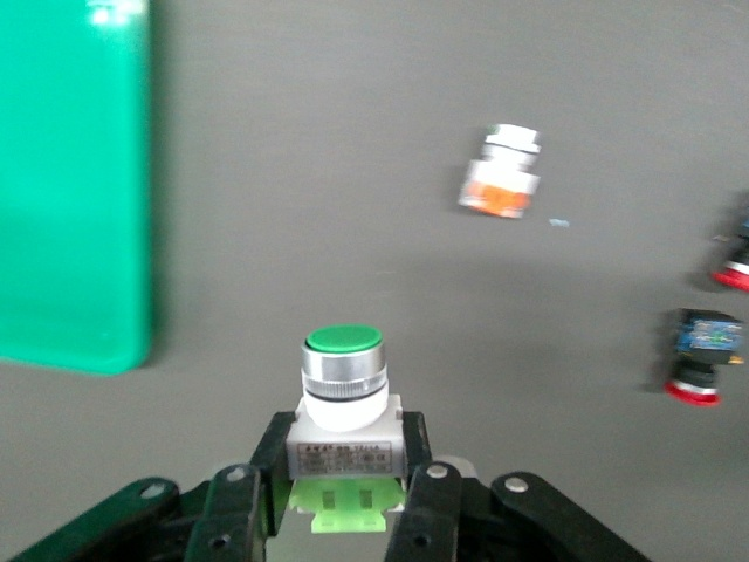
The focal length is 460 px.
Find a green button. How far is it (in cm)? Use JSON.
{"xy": [342, 338], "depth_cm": 14.9}
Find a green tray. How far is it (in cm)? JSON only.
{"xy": [74, 55], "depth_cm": 33.9}
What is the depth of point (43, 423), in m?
0.452
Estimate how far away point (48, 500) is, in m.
0.484
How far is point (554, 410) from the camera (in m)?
0.417
